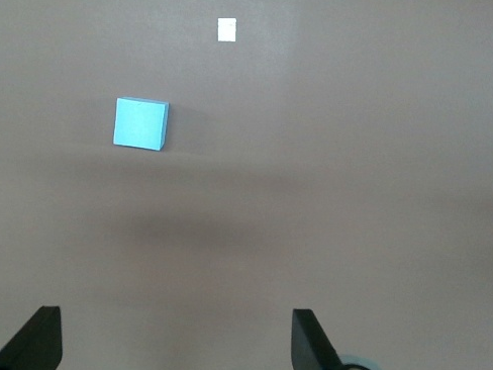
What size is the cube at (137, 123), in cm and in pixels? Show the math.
Actual size ≈ 6.8 cm
Edge pixels: (115, 121), (167, 127)
Apparent size = √((167 - 115)² + (127 - 121)²) = 52 px
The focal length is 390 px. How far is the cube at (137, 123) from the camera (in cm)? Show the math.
Depth = focal length × actual size / apparent size = 390 × 6.8 / 52 = 51.0 cm
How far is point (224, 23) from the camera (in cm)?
52.6
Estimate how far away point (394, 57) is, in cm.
53.4
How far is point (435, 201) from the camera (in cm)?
57.8
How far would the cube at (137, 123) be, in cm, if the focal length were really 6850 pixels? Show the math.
Depth = focal length × actual size / apparent size = 6850 × 6.8 / 52 = 895.8 cm
